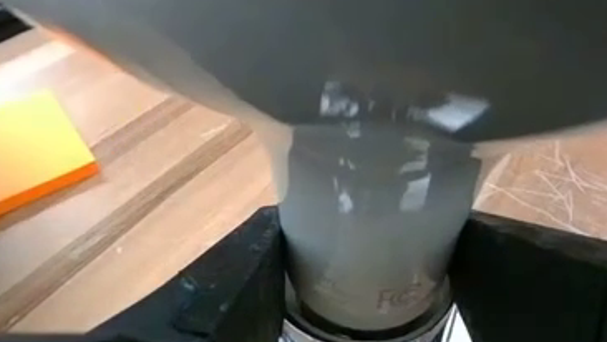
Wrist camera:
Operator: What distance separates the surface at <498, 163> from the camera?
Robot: 24.4 cm
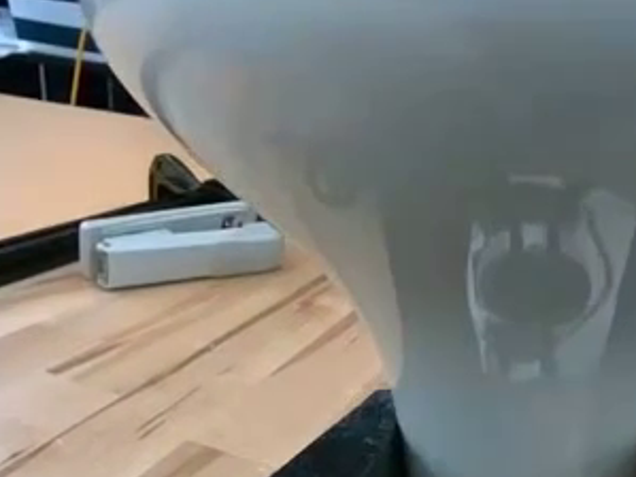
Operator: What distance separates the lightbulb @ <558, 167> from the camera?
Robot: 5.6 cm
